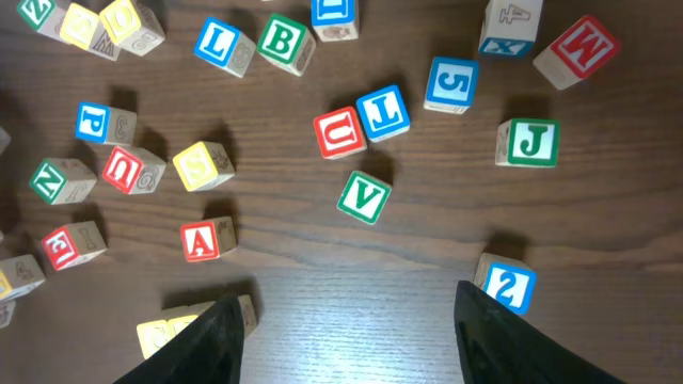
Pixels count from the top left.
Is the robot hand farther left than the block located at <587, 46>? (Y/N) Y.
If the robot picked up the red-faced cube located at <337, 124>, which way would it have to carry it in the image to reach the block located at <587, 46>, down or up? up
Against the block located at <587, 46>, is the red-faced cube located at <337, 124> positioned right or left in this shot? left
